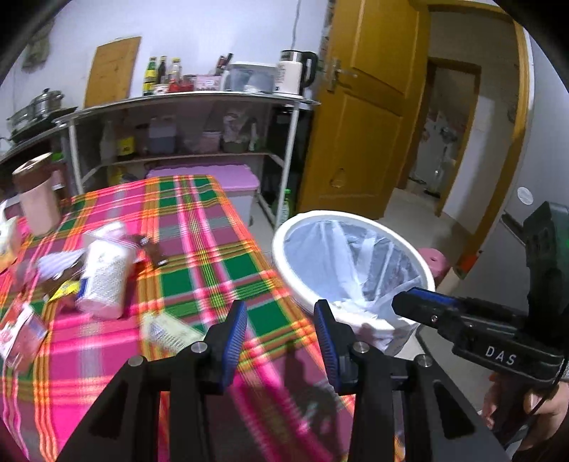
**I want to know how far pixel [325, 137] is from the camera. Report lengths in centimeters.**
99.4 cm

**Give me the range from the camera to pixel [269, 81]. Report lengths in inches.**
34.2 in

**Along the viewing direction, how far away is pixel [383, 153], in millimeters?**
1227 mm

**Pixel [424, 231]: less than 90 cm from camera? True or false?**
False

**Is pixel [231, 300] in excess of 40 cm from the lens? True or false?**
False

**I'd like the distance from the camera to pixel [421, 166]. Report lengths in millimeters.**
2575 mm

